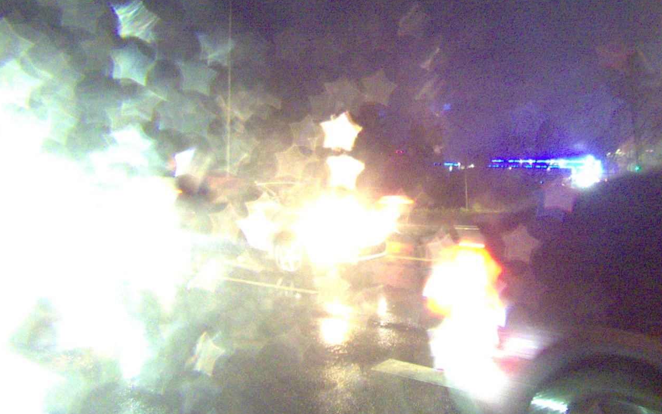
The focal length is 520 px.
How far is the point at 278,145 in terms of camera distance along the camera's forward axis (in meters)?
51.3

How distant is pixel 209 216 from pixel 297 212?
1.91 meters

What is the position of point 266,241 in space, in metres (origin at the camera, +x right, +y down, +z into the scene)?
(-0.97, 0.50, 8.14)

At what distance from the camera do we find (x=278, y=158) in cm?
4898

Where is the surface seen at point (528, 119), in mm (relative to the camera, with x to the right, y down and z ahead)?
(23098, -9886, 59113)

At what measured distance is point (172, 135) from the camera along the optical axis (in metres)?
54.9

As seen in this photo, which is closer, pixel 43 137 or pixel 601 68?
pixel 601 68

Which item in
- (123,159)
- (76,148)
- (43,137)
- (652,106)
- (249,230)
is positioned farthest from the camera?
(43,137)

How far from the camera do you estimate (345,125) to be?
4356 cm

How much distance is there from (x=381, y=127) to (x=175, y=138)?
21.8 metres

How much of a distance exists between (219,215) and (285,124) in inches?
1623

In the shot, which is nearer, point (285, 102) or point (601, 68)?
point (601, 68)

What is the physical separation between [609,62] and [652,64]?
234 centimetres

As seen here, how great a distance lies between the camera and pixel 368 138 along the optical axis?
4450 centimetres

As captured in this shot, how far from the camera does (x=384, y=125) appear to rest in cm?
4379

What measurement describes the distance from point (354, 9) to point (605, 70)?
107 ft

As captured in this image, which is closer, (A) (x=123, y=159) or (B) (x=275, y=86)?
(B) (x=275, y=86)

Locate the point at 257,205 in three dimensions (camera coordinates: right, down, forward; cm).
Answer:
(-113, -3, 826)

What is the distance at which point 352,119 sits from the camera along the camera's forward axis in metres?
43.4

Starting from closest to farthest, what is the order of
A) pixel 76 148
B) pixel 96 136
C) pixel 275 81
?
1. pixel 275 81
2. pixel 76 148
3. pixel 96 136

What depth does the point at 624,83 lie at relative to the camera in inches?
1104

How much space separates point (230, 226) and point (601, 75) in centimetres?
2846

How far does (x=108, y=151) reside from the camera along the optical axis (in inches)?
2369
